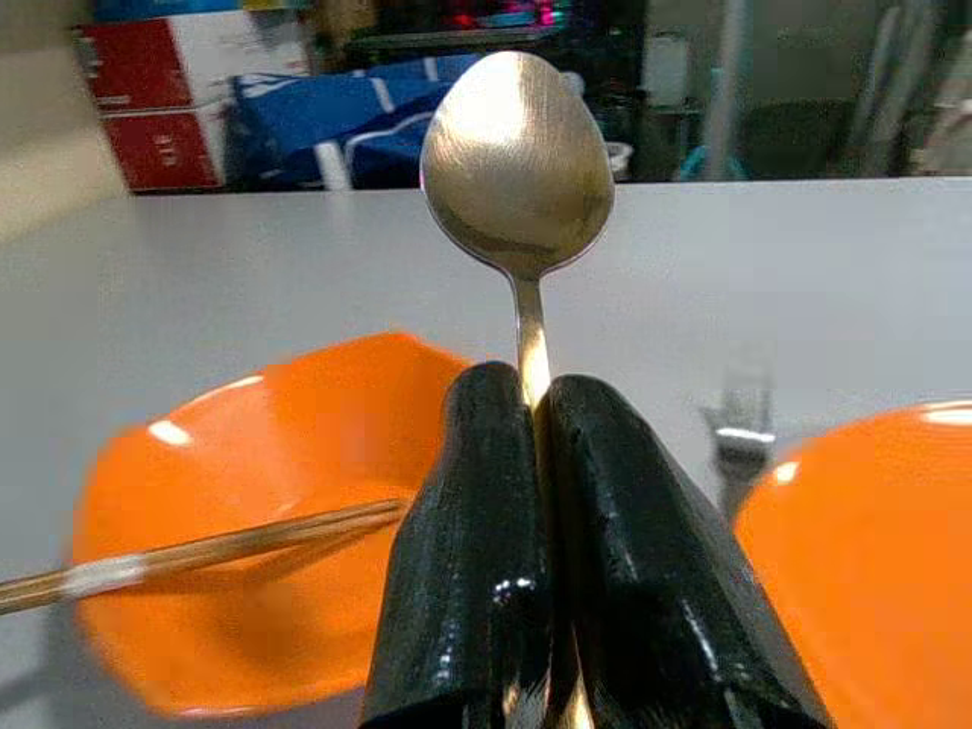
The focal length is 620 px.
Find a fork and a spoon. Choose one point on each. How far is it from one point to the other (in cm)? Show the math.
Fork: pixel (743, 418), depth ≈ 32.1 cm
Spoon: pixel (517, 169), depth ≈ 13.0 cm
Difference across the image ≈ 14.5 cm
Depth difference = 32.1 - 13.0 = 19.1 cm
Total distance = √(difference across the image² + depth difference²) = √(14.5² + 19.1²) = 24.0 cm
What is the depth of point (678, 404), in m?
0.344
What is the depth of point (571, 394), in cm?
8.6
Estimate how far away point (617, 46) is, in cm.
103.3
